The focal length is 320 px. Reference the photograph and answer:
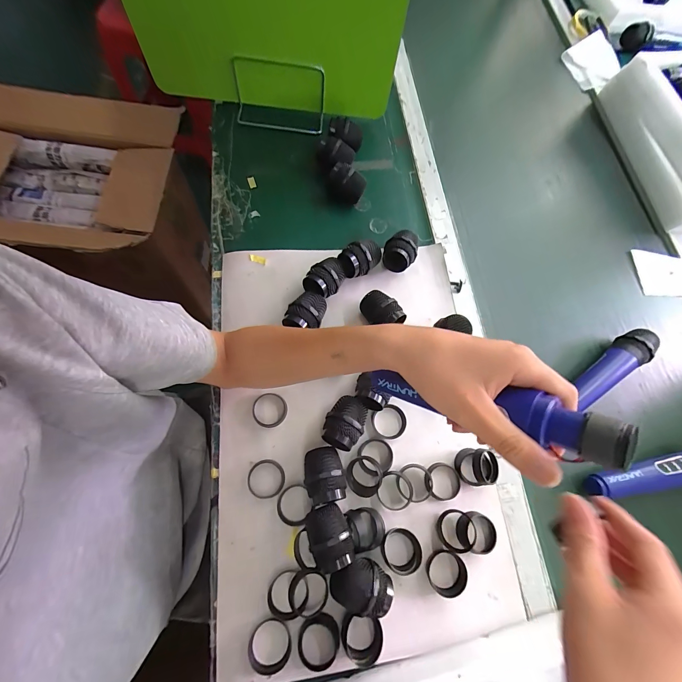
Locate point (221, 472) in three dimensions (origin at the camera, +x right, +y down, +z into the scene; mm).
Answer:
(-146, 160, 386)

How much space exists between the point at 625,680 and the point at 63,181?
130.9 cm

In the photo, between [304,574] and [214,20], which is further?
[214,20]

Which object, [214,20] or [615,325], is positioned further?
[615,325]

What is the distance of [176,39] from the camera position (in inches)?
22.75

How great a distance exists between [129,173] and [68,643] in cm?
96.4

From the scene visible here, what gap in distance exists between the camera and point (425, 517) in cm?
38.9

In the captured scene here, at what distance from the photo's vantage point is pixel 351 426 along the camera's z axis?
0.371 m

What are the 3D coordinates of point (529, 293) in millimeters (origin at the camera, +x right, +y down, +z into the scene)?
(320, -81, 538)

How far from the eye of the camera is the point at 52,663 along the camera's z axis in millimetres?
249

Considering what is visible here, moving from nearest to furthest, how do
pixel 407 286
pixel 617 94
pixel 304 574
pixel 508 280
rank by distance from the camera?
1. pixel 304 574
2. pixel 407 286
3. pixel 508 280
4. pixel 617 94

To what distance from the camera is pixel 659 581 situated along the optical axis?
197 mm

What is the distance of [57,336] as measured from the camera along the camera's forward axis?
0.222 m

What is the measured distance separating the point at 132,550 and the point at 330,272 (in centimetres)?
42.1

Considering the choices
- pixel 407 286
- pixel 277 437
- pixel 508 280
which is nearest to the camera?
pixel 277 437

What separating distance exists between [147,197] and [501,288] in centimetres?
88.7

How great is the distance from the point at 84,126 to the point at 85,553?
110.2cm

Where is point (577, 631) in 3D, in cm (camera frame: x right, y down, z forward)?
(14.9, 18.4, 20.1)

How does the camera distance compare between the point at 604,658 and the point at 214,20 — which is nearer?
the point at 604,658

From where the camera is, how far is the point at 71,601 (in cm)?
28.8

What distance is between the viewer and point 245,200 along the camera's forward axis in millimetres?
530

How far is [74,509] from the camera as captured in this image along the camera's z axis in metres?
0.320

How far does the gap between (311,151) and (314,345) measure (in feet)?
1.372
